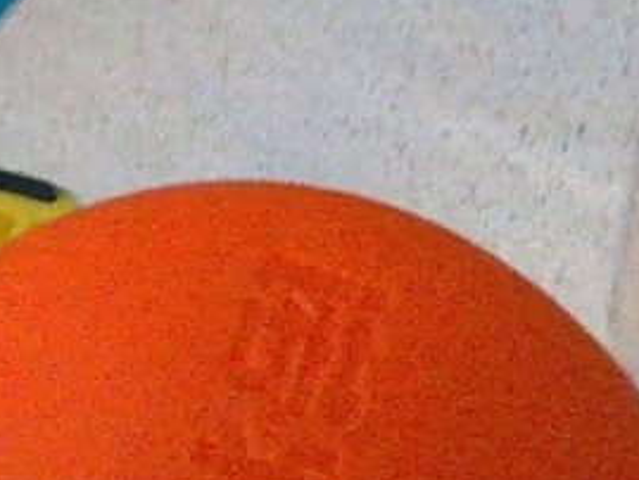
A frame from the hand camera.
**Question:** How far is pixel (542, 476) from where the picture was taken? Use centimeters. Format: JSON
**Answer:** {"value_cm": 5.2}

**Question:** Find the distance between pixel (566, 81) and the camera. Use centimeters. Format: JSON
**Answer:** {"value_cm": 46.1}

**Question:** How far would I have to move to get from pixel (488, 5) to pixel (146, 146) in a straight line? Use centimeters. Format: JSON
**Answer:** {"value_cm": 21.6}

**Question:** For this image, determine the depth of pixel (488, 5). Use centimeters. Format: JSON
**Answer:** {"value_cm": 50.0}

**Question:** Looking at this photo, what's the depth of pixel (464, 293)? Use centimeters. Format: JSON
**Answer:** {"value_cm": 5.7}

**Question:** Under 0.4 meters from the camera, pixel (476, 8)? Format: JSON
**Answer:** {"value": false}

